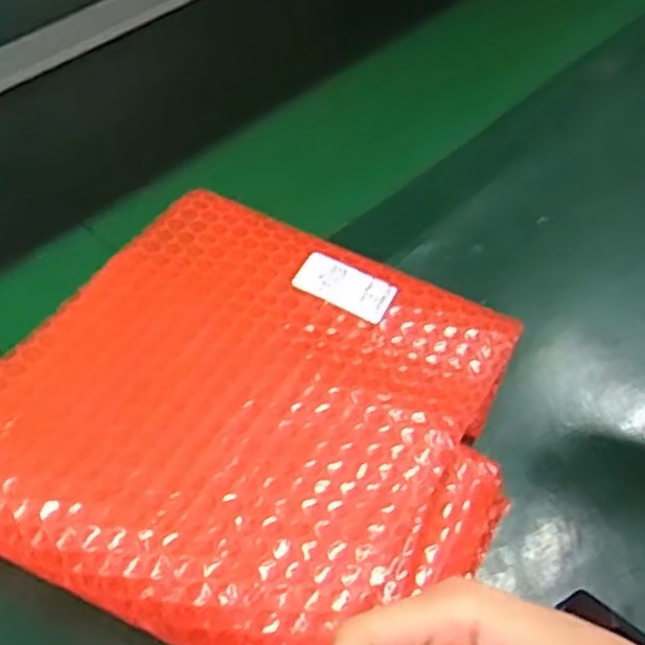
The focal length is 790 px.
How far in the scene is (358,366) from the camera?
396mm

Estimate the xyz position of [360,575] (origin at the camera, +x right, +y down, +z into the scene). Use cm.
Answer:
(1.6, 10.6, 32.2)

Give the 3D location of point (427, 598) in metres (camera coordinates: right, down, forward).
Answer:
(0.034, 0.090, 0.250)

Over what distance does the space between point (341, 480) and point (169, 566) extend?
0.286 feet

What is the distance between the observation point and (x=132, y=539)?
1.022ft

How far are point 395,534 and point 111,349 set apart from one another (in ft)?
0.523

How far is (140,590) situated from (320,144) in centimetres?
49.6

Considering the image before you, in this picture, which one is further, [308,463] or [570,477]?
[570,477]

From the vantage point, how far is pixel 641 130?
61.7 centimetres

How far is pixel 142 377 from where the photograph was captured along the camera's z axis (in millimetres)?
367

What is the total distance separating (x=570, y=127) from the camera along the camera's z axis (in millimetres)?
603

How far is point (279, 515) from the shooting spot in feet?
1.097

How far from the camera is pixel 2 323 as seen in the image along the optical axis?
473 mm

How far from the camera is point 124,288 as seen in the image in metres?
0.400

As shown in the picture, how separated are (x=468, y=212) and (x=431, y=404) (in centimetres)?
19.6

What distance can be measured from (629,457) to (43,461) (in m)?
0.307

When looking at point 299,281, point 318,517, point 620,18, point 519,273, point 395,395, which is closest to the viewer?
point 318,517

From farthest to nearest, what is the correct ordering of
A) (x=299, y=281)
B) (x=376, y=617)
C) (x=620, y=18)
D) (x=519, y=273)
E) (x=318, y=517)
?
1. (x=620, y=18)
2. (x=519, y=273)
3. (x=299, y=281)
4. (x=318, y=517)
5. (x=376, y=617)

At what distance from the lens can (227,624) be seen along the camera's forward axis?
0.304 meters

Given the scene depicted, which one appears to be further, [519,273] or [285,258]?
[519,273]

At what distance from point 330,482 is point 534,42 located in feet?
1.671

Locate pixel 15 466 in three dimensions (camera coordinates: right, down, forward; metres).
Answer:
(-0.130, 0.061, 0.321)

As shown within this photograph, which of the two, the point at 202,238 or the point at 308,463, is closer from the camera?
the point at 308,463
